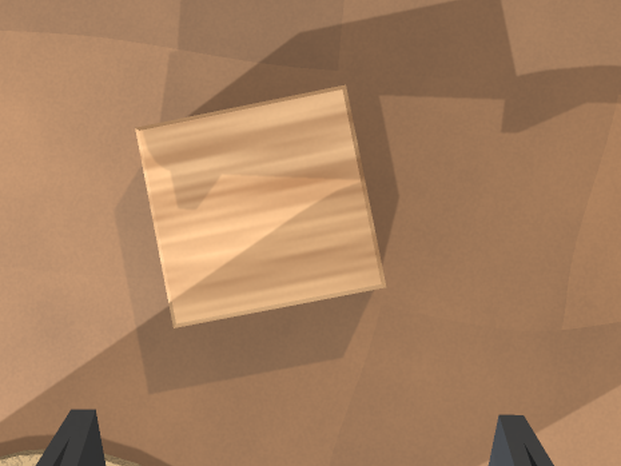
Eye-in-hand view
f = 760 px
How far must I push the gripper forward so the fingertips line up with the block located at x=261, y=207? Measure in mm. Approximately 55 millimeters
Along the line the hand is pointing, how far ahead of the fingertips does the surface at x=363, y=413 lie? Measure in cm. Approximately 4.8 centimeters
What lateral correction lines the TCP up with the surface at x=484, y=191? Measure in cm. 4.2 centimeters to the right
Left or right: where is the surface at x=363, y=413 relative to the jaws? Right
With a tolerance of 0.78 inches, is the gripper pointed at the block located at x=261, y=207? Yes
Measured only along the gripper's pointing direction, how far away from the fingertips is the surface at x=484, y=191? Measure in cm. Approximately 7.4 centimeters
